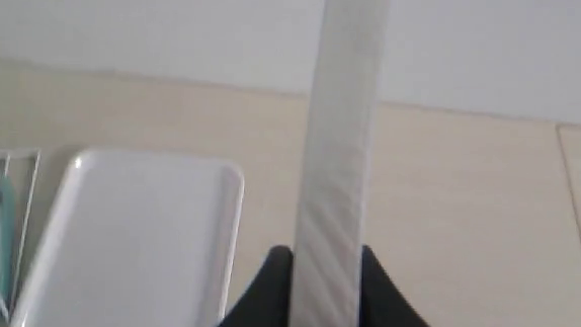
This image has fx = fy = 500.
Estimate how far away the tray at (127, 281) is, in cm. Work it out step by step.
Real span: about 19.6 cm
Edges: (35, 259), (226, 291)
Span in the image = sqrt((226 - 35)^2 + (291 - 259)^2) = 194 px
Depth = focal length * real span / span in the image = 500 * 19.6 / 194 = 50.5 cm
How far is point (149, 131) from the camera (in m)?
0.60
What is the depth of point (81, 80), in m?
0.63
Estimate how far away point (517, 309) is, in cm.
54.7
